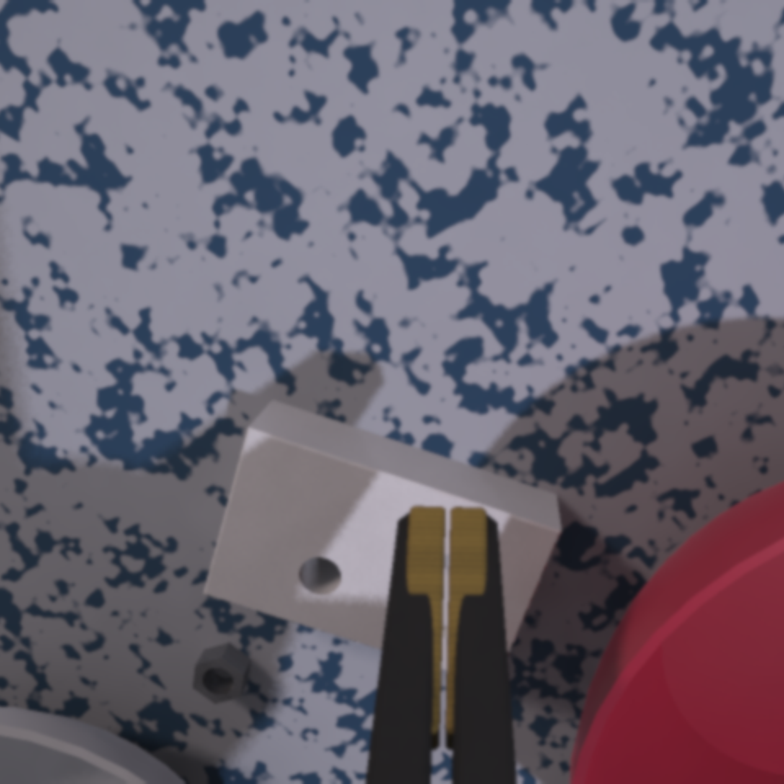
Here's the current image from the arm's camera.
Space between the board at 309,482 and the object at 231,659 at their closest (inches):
1
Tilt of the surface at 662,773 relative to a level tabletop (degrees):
56
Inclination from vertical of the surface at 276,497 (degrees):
90
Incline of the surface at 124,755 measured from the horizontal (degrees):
61
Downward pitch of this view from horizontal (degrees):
70
